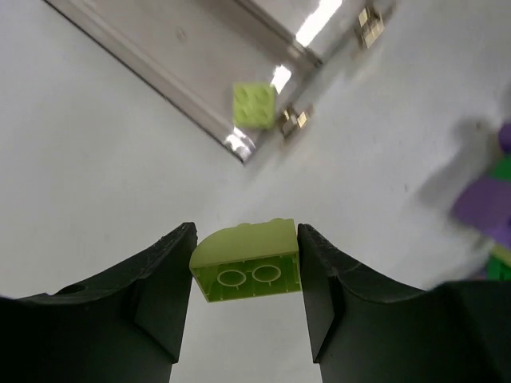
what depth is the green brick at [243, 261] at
14.0 centimeters.

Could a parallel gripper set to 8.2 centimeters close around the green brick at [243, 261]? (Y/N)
Y.

